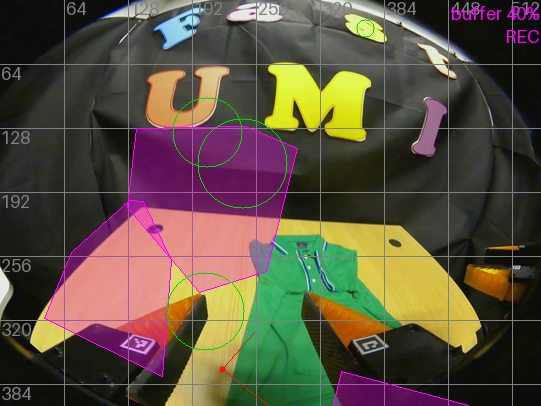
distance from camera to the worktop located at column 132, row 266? approx. 28.5 cm
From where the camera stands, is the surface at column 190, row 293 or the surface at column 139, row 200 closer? the surface at column 190, row 293
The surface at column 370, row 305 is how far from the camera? approx. 25.6 cm
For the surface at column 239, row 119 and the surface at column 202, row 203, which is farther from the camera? the surface at column 202, row 203
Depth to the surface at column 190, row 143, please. approx. 46.6 cm
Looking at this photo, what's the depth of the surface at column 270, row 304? approx. 27.1 cm
